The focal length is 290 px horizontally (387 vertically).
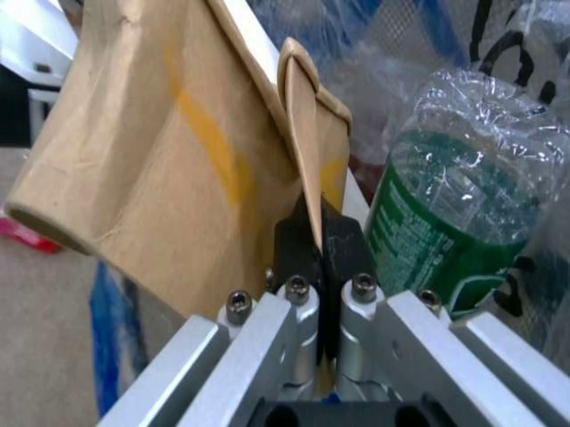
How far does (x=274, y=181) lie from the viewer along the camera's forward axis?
0.490 feet

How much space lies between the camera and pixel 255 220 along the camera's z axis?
0.145m

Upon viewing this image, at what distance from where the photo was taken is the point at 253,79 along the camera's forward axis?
0.453ft

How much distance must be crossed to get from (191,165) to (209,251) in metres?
0.029

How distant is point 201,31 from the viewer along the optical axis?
124 mm

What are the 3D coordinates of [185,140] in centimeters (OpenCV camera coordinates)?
(-4.2, -2.3, 12.1)

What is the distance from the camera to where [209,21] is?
12.6 centimetres

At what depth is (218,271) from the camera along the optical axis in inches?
5.18

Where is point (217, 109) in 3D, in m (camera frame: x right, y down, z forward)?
(-0.031, -0.035, 0.130)

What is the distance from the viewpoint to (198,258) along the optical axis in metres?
0.125

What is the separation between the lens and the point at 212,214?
0.423 ft

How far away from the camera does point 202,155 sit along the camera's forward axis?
12.6 centimetres

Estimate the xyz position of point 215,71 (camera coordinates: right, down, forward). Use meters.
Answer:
(-0.031, -0.048, 0.129)
